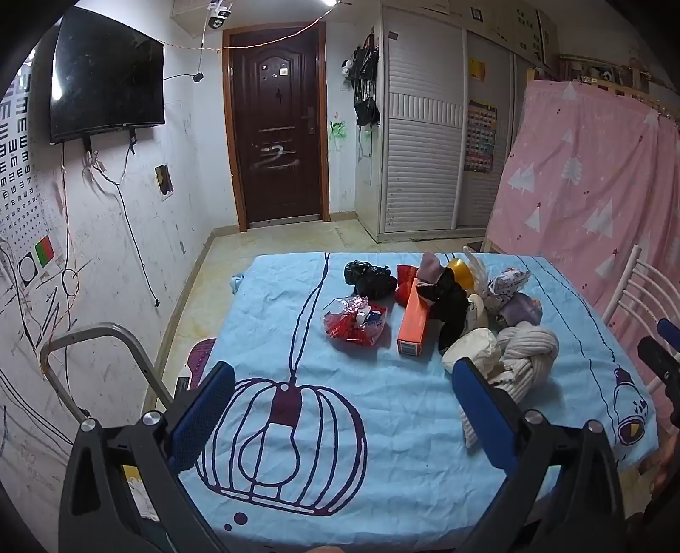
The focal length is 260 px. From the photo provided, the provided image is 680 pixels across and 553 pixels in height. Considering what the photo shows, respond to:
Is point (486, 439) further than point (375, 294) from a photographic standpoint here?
No

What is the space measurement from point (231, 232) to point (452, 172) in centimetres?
211.6

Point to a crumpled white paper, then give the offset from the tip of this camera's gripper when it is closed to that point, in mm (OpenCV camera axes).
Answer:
[472, 348], offset (116, 16, 76)

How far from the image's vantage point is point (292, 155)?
2155 mm

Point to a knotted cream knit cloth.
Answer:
(525, 355)

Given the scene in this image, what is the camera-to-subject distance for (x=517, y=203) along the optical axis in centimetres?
134.8

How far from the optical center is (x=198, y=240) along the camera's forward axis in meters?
1.919

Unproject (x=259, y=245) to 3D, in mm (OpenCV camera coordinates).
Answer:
(-703, -381, 2136)

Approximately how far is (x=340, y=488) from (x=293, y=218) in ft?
8.384

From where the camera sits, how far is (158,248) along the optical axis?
119.7cm

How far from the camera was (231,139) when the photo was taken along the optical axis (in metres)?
1.872

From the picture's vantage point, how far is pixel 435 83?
4.661 feet

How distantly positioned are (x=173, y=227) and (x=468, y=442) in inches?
71.28

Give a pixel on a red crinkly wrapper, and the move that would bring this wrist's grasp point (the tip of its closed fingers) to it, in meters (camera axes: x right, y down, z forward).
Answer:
(356, 324), offset (0.015, 0.000, 0.130)

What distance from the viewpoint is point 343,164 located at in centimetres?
227.3

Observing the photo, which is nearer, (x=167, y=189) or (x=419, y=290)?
(x=419, y=290)

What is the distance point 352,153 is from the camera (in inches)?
87.64

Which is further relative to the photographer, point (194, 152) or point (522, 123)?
point (194, 152)

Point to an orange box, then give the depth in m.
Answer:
[413, 321], 0.258 m

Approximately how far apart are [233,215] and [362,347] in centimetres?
243.9

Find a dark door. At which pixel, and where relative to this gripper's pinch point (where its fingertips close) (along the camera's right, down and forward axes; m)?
[279,127], offset (-0.564, -1.498, 1.849)

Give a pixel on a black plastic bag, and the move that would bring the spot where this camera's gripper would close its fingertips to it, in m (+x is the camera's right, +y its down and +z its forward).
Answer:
[369, 278], offset (0.033, -0.048, 0.179)

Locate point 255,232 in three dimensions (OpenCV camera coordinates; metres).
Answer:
(-0.826, -0.549, 2.363)
